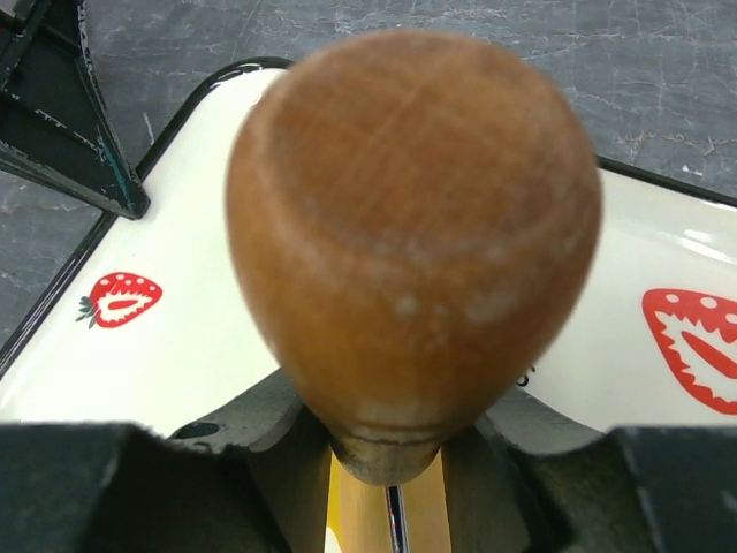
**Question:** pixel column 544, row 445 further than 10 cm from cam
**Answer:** Nope

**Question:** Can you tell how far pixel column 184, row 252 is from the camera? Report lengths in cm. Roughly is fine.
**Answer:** 27 cm

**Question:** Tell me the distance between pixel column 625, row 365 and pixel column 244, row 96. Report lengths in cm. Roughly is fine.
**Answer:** 24 cm

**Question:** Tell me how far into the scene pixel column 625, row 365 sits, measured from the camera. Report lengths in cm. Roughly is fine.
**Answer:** 20 cm

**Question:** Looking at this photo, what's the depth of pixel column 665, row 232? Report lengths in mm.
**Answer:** 212 mm

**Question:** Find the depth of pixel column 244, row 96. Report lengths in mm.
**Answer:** 289 mm

